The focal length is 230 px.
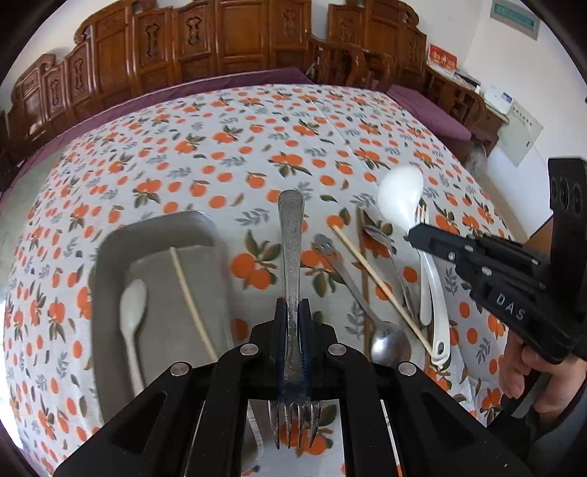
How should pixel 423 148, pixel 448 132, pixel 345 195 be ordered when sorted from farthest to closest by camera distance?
1. pixel 448 132
2. pixel 423 148
3. pixel 345 195

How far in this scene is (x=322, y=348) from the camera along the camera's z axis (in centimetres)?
8.4

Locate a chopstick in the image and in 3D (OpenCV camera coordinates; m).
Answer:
(190, 301), at (-0.095, 0.048, 0.191)

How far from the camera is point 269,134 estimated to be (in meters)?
0.342

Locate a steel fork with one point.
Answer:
(291, 253)

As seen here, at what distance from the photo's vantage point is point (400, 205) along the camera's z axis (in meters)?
0.162

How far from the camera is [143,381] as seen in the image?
0.145 m

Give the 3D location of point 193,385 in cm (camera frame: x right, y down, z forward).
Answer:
(-3.5, 4.8, 6.3)

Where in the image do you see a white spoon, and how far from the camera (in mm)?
(132, 307), 167 mm

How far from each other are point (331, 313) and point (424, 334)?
10.6cm

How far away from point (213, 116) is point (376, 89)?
2.077ft

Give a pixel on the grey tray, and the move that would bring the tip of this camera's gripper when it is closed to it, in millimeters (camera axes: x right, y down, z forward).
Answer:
(110, 257), offset (-176, -27, 35)

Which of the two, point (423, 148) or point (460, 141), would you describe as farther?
point (460, 141)

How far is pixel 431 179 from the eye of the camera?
32.8cm

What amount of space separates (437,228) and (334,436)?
189mm

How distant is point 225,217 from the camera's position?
0.246 m

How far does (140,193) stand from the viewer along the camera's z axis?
258mm

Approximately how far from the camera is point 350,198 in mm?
278

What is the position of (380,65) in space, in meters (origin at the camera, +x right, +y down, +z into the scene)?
(0.318, -0.671, 0.569)

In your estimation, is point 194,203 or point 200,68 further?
point 200,68

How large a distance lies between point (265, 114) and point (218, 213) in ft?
0.862
